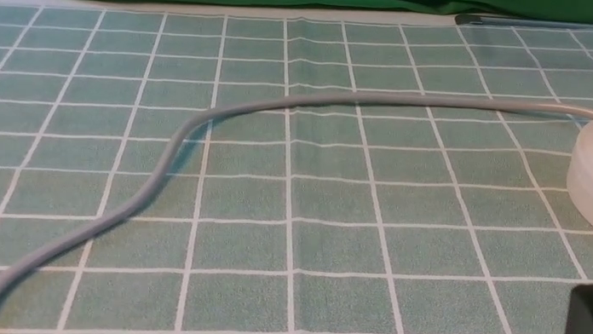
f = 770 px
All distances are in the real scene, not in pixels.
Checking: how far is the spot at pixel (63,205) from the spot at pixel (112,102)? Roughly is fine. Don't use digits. Eleven centimetres.
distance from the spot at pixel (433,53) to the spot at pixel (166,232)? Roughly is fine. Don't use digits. Twenty-nine centimetres.
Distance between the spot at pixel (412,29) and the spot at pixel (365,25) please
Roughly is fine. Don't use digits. Four centimetres.
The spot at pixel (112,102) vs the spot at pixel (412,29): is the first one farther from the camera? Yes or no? No.
